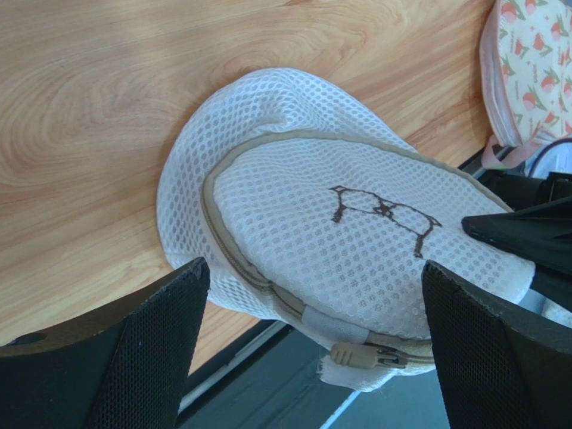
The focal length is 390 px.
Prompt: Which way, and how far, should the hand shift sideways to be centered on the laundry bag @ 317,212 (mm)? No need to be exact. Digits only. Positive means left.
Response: -1

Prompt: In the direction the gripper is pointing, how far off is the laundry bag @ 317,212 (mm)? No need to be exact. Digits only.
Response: 34

